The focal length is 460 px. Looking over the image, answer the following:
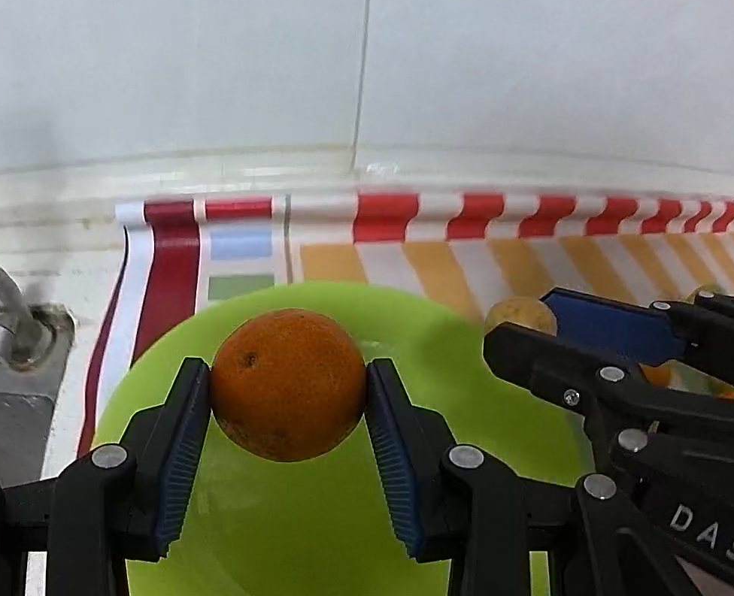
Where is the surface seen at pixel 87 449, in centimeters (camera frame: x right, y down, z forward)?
(-13.2, 7.8, 18.7)

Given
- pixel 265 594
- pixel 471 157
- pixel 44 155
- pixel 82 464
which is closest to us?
pixel 82 464

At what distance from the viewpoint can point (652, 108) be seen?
1.046ft

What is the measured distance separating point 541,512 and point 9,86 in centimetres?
32.5

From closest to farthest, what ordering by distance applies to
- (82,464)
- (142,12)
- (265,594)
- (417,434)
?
(82,464) < (417,434) < (265,594) < (142,12)

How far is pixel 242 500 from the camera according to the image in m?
0.179

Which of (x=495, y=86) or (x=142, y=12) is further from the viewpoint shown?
(x=495, y=86)

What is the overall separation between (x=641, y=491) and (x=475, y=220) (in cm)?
27.6

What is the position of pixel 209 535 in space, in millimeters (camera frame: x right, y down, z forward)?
(-60, 99, 163)

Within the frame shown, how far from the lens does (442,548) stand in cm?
7.1

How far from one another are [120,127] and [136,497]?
0.252 metres

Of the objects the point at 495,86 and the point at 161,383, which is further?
the point at 495,86

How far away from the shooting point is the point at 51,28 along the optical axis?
183mm

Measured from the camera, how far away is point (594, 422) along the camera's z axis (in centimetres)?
10.7

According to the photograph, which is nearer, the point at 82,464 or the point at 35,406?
the point at 82,464

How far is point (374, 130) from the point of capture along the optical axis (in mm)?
289

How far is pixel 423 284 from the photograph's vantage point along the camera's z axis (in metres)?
0.302

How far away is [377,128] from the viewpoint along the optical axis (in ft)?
0.945

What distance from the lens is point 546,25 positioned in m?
0.253

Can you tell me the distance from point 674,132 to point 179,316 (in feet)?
1.445

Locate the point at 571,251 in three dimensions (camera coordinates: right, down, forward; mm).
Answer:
(169, -34, 351)

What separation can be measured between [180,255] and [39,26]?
178 millimetres

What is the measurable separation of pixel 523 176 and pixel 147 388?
0.298 meters
